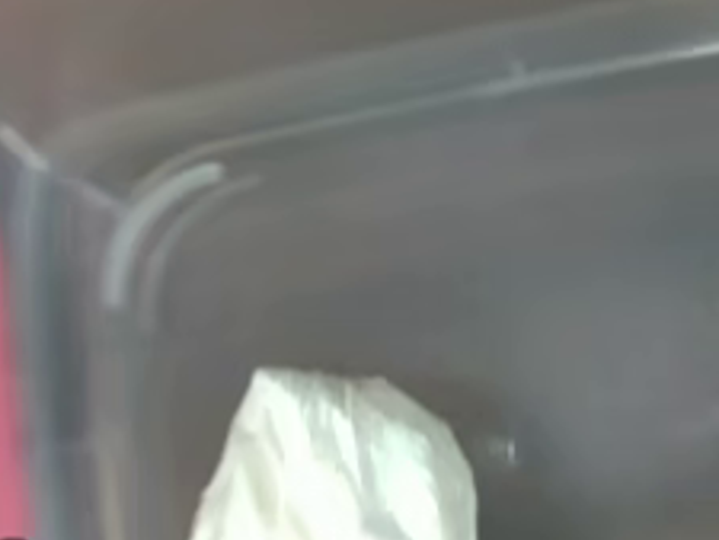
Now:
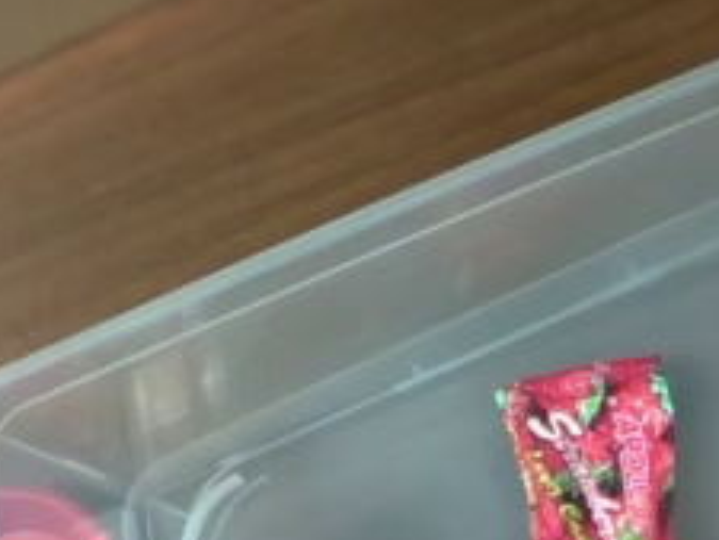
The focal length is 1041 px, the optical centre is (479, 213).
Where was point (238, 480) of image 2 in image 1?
[212, 174]
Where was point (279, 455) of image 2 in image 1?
[281, 150]
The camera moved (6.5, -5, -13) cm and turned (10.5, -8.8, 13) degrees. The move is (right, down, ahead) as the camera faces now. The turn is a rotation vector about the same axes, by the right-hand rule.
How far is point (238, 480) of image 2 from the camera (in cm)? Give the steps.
Match in image 1: (212, 174)
Lens distortion: small
Corrected for the turn = (212, 174) rotated by (-10.5, 8.8, -13) degrees = (393, 406)
Disparity in x = 393 - 238 = 155 px
Pixels from centre = 393 - 479 = -86 px
Depth = (focal length × move right - pixels from centre × move ahead) / disparity = (1041 × 6.5 - (-86) × (-13)) / 155 = (6766.5 - 1118) / 155 = 5648.5 / 155 = 36.4 cm
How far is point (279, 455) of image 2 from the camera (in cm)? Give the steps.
Match in image 1: (281, 150)
Lens distortion: small
Corrected for the turn = (281, 150) rotated by (-10.5, 8.8, -13) degrees = (454, 368)
Disparity in x = 454 - 279 = 175 px
Pixels from centre = 454 - 479 = -25 px
Depth = (focal length × move right - pixels from centre × move ahead) / disparity = (1041 × 6.5 - (-25) × (-13)) / 175 = (6766.5 - 325) / 175 = 6441.5 / 175 = 36.8 cm
